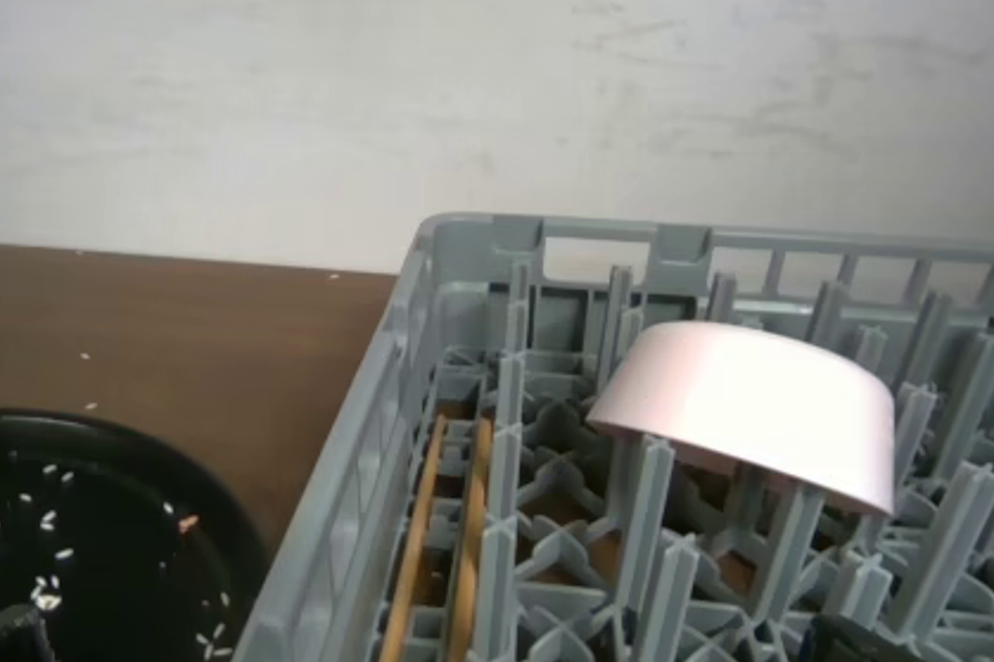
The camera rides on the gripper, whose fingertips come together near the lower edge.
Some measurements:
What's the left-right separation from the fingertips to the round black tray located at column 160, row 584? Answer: Left by 110 millimeters.
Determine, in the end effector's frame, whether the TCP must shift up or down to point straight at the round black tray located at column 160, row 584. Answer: Down.
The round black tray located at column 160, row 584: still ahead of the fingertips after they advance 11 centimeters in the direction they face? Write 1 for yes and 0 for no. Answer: 1
